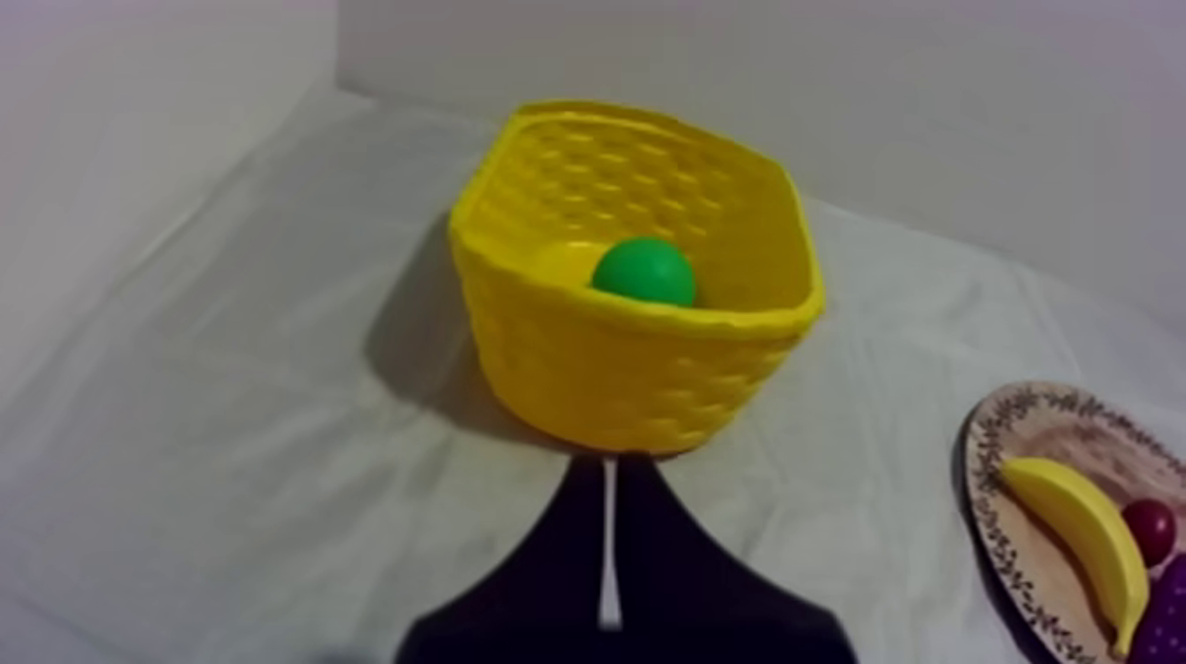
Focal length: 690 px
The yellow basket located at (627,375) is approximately 7.0 in in width.
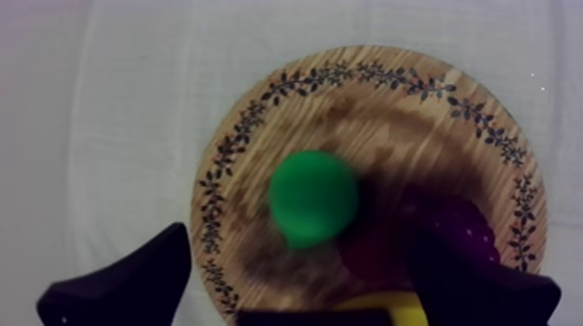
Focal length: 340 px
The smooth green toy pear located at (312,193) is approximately 2.5 in in width.
